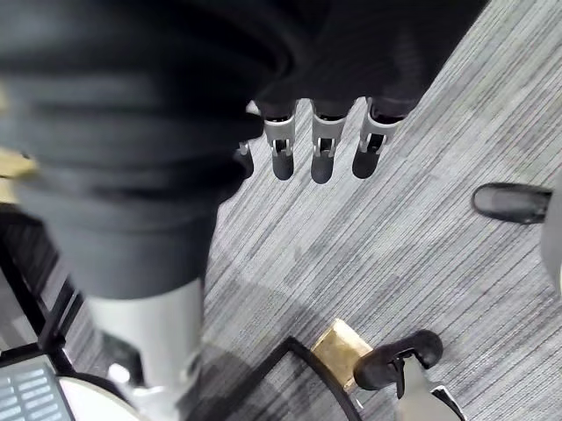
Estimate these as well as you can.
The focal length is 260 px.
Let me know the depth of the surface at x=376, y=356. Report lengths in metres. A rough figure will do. 0.56m from the camera.
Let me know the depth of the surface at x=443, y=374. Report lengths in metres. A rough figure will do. 0.53m from the camera.
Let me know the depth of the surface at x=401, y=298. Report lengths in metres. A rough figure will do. 0.57m from the camera.
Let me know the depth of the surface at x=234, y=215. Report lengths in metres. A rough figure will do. 0.75m from the camera.
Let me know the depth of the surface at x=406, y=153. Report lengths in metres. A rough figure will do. 0.59m from the camera.
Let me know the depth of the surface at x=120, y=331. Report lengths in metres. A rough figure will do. 0.06m from the camera.
